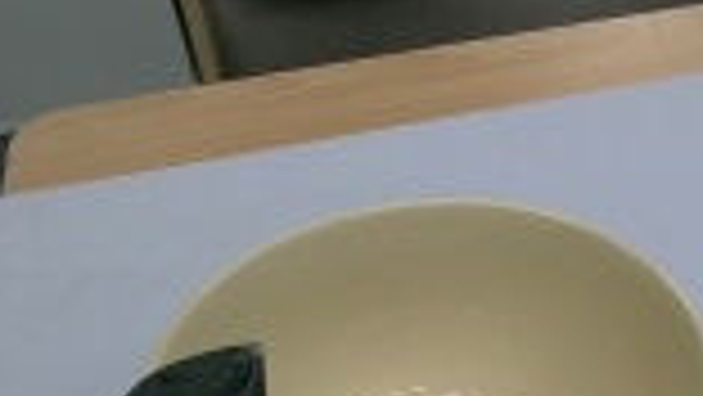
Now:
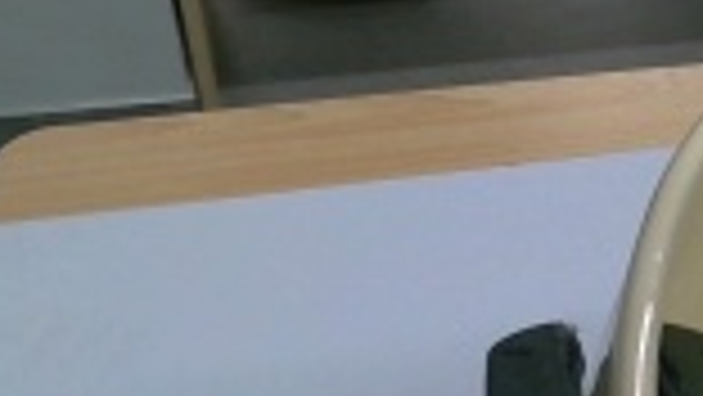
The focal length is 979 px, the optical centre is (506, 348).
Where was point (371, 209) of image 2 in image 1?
[368, 156]
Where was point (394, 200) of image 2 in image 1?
[389, 147]
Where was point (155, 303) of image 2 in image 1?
[169, 253]
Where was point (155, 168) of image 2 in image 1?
[163, 138]
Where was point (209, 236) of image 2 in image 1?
[216, 190]
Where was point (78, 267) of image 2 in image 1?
[96, 226]
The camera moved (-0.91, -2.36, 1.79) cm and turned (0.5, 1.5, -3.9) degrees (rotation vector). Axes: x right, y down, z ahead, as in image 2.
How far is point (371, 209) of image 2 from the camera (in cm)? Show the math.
Match in image 1: (368, 156)
Lens distortion: small
With the camera's turn undone = (368, 156) rotated by (-0.5, -1.5, 3.9) degrees = (355, 154)
Shift in y = 154 − 209 = -55 px
Pixels from centre = 154 − 348 = -194 px
Depth = (focal length × move down − pixels from centre × move ahead) ÷ shift = (979 × (-2.36) − (-194) × 1.79) ÷ (-55) = (-2310.44 − (-347.26)) ÷ (-55) = -1963.18 ÷ (-55) = 35.7 cm
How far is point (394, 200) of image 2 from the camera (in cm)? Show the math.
Match in image 1: (389, 147)
Lens distortion: small
With the camera's turn undone = (389, 147) rotated by (-0.5, -1.5, 3.9) degrees = (377, 147)
Shift in y = 147 − 200 = -53 px
Pixels from centre = 147 − 348 = -201 px
Depth = (focal length × move down − pixels from centre × move ahead) ÷ shift = (979 × (-2.36) − (-201) × 1.79) ÷ (-53) = (-2310.44 − (-359.79)) ÷ (-53) = -1950.65 ÷ (-53) = 36.8 cm
